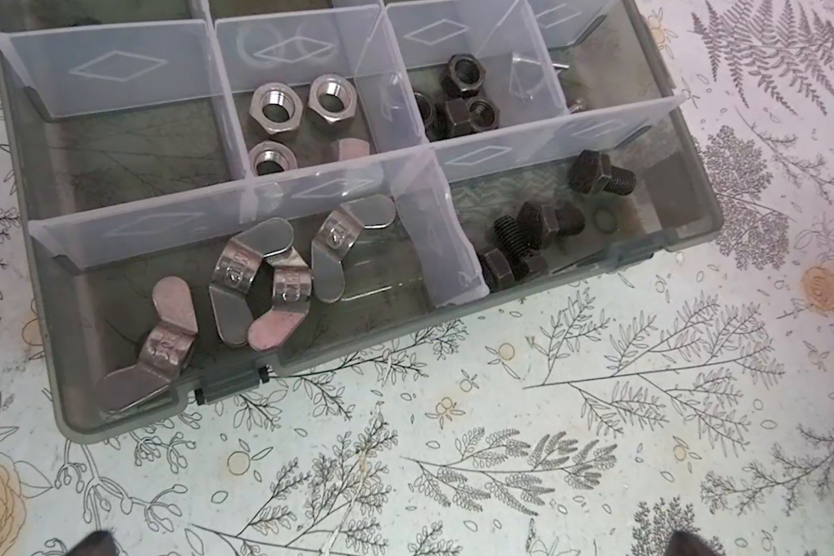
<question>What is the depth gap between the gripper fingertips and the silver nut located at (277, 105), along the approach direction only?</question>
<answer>205 millimeters</answer>
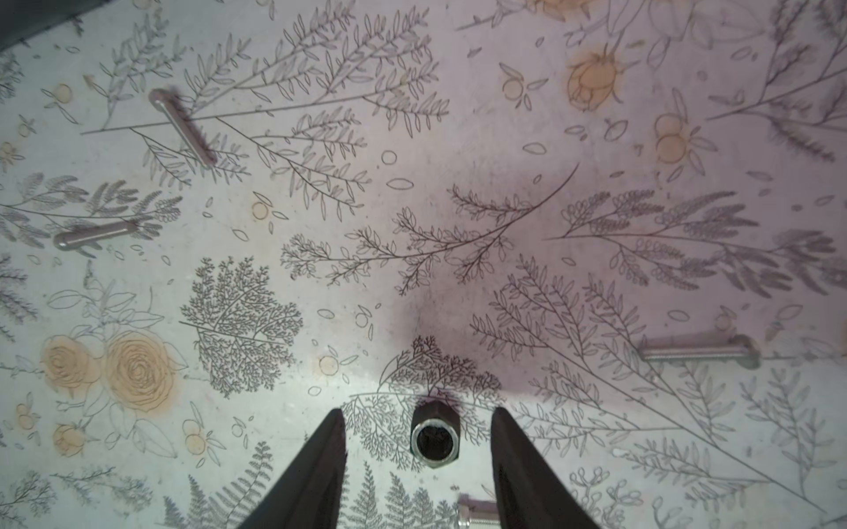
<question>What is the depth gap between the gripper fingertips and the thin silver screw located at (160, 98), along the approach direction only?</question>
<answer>77 millimeters</answer>
